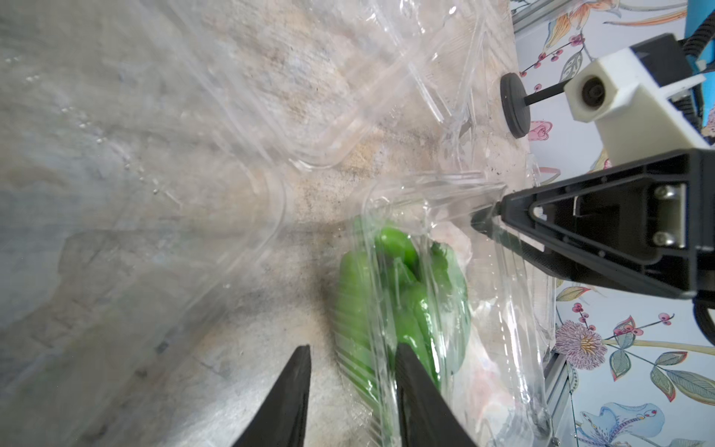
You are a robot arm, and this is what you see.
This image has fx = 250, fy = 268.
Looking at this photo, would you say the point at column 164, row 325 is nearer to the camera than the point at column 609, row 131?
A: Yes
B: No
A
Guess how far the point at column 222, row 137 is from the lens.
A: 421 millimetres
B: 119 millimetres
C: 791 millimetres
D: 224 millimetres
B
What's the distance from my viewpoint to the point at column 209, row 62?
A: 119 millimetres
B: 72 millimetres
A
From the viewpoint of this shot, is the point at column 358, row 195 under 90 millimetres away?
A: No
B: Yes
A
